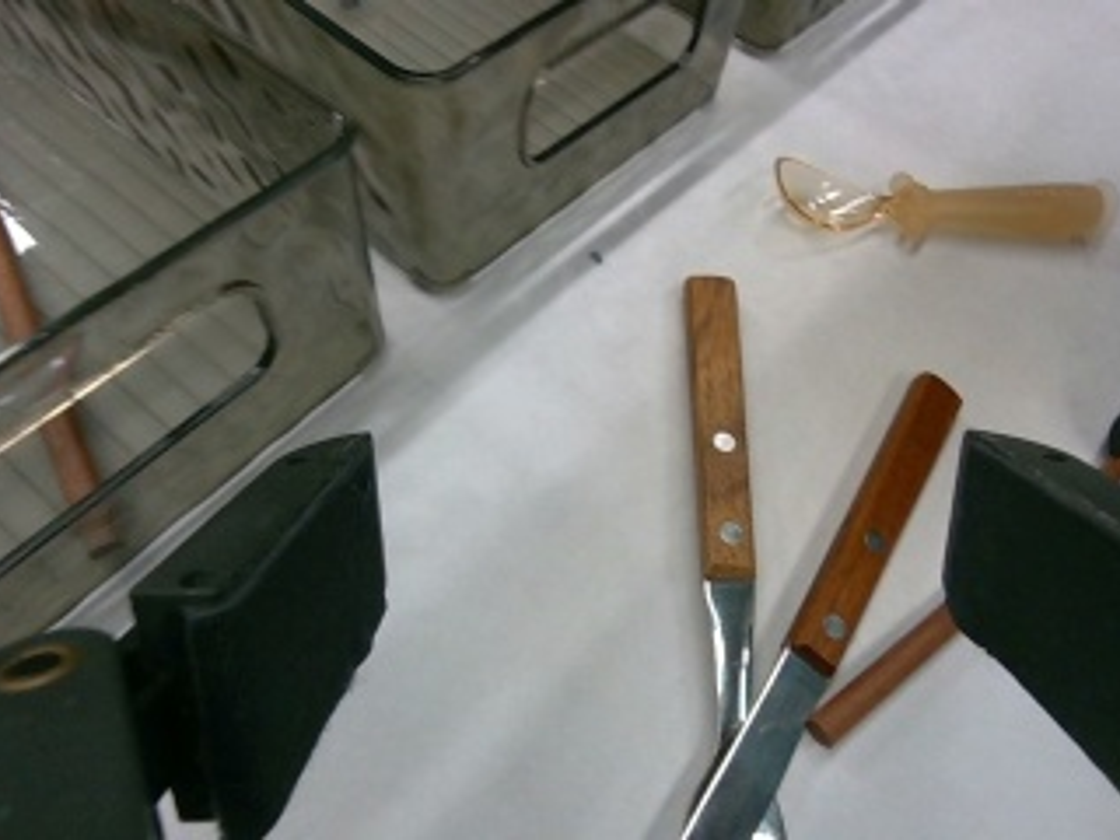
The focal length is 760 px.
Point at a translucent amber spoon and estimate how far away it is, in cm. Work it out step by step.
Location: (1030, 211)
Endpoints: (782, 195), (1103, 221)
Apparent span = √((1103 − 782)² + (221 − 195)²) = 322 px
Real span ≈ 11.6 cm
Depth = focal length × real span / apparent span = 760 × 11.6 / 322 = 27.4 cm
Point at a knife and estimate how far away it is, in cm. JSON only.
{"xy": [750, 764], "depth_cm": 17.2}
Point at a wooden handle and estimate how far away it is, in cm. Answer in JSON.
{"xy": [834, 603], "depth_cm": 18.8}
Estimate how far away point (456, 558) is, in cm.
19.2
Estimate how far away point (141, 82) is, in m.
0.211
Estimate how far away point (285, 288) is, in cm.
16.5
